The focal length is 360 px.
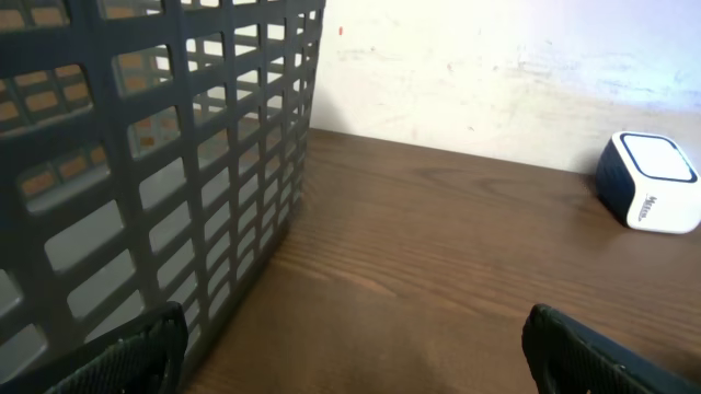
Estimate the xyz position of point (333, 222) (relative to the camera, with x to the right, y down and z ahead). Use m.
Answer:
(-0.022, 0.028, 0.402)

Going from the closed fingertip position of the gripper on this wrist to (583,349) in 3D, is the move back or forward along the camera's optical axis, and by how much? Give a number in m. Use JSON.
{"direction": "back", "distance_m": 0.023}

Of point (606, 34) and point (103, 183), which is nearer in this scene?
point (103, 183)

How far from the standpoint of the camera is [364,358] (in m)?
0.264

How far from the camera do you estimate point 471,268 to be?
13.99 inches

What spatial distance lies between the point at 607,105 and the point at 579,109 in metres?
0.035

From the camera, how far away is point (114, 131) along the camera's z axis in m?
0.112

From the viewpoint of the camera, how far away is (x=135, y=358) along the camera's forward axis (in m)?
0.076

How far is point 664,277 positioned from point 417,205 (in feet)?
0.874

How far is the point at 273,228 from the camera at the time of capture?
0.306m

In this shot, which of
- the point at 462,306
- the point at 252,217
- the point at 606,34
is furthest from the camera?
the point at 606,34

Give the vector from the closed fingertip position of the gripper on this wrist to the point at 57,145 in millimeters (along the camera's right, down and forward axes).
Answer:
(-79, -48, 0)

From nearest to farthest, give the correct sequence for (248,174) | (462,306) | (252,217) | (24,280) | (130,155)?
(24,280), (130,155), (248,174), (252,217), (462,306)

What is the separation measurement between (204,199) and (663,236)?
51.7 cm

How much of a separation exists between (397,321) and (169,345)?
23.2cm

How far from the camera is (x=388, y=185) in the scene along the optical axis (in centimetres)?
48.1

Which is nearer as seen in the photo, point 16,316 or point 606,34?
point 16,316

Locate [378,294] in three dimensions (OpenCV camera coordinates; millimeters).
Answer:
(23, 87, 318)

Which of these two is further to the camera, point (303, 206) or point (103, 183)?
point (303, 206)

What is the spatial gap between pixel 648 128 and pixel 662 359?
1.212ft

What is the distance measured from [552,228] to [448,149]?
0.221 meters

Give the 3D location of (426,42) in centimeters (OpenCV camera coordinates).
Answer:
(10.9, -23.0, 52.3)

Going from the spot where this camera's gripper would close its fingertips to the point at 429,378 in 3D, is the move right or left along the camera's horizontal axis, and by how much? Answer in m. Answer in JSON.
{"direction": "right", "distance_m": 0.057}

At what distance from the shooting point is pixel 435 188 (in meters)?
0.482

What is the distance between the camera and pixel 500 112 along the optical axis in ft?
1.793

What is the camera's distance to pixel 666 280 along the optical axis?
362mm

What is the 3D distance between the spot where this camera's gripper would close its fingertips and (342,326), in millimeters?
204
